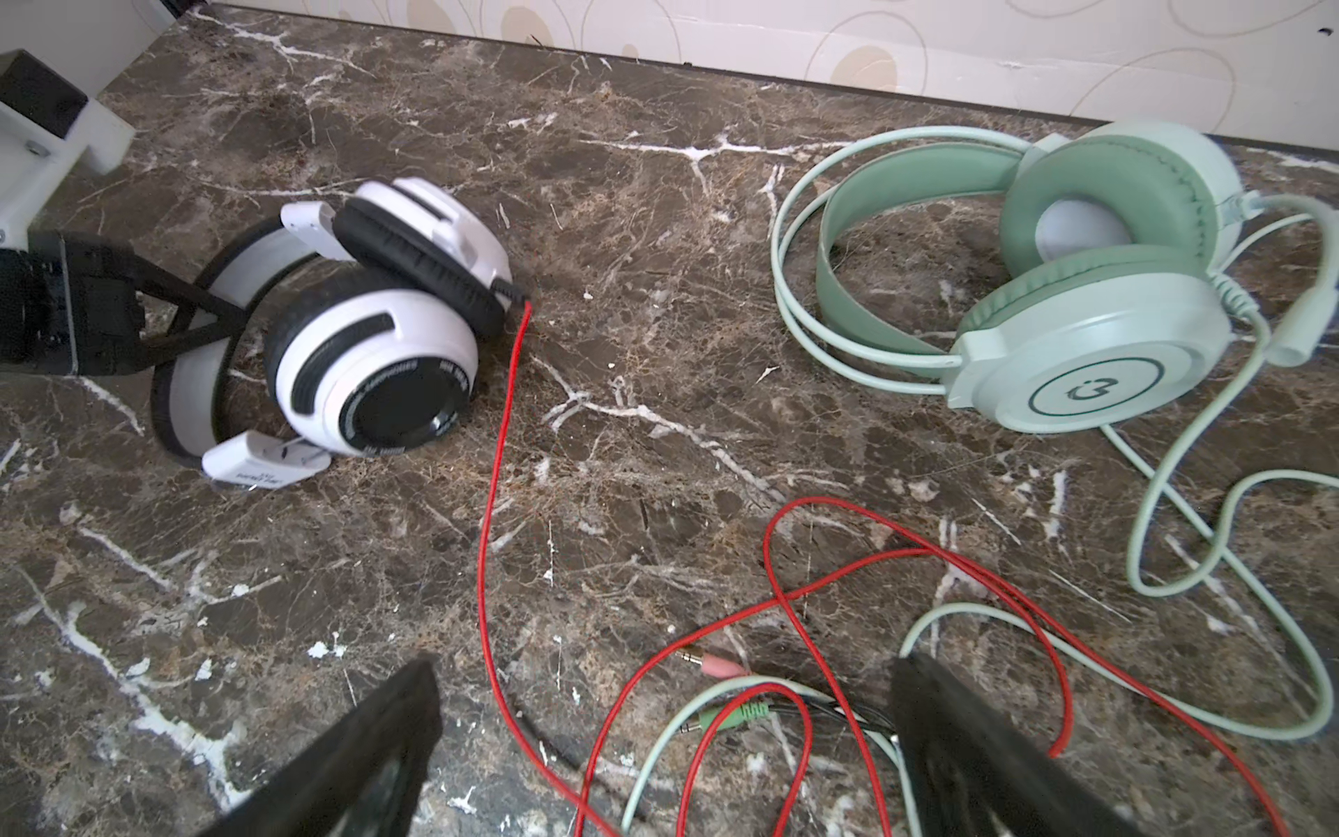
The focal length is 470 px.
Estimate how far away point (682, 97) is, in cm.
40.7
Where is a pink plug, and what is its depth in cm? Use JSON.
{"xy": [718, 667], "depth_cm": 23.3}
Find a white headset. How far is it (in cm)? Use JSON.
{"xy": [369, 347], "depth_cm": 22.9}
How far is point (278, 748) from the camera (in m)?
0.239
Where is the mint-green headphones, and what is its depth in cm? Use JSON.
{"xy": [1104, 329], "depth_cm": 19.7}
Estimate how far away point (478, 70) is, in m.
0.440
